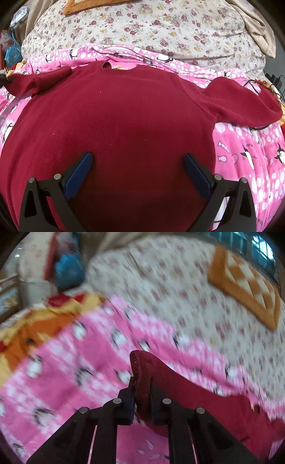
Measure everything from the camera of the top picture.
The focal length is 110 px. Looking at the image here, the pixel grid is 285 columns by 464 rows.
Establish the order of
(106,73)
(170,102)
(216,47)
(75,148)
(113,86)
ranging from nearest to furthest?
1. (75,148)
2. (170,102)
3. (113,86)
4. (106,73)
5. (216,47)

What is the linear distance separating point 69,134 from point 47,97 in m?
0.13

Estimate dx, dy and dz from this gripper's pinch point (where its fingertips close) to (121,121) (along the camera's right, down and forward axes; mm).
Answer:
(-21, -38, 6)

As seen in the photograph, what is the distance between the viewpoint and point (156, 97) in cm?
17.0

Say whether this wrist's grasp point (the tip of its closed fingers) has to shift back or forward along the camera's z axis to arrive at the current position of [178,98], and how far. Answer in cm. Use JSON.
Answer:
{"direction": "forward", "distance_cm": 4.1}

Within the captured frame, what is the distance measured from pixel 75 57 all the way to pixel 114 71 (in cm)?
20.5

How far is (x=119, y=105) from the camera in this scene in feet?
0.51

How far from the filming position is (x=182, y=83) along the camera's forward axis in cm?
21.8

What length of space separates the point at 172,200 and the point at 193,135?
0.08 m

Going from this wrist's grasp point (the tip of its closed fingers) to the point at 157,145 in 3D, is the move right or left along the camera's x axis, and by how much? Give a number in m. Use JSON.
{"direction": "right", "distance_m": 0.020}

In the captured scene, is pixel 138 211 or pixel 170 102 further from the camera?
pixel 170 102

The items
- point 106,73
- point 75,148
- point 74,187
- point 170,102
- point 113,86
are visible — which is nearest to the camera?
point 74,187

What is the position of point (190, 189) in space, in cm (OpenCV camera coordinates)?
(5.3, 6.7, 8.4)

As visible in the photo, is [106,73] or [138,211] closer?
[138,211]

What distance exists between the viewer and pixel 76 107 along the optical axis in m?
0.15

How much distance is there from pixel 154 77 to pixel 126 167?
7.81 inches

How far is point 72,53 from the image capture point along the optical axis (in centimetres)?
28.8

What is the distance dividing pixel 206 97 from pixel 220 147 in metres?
0.10

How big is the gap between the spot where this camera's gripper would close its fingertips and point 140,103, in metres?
0.07

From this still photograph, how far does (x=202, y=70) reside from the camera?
28.2 centimetres

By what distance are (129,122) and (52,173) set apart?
115mm

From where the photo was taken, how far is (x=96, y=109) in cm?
14.9

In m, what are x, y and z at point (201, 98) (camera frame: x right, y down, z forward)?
(0.116, -0.042, 0.170)

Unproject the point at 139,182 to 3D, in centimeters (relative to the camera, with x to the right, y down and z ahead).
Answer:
(0.2, 5.7, 9.1)

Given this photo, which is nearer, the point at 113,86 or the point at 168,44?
the point at 113,86

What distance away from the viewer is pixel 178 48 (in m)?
0.29

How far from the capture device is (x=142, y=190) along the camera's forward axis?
8.6 centimetres
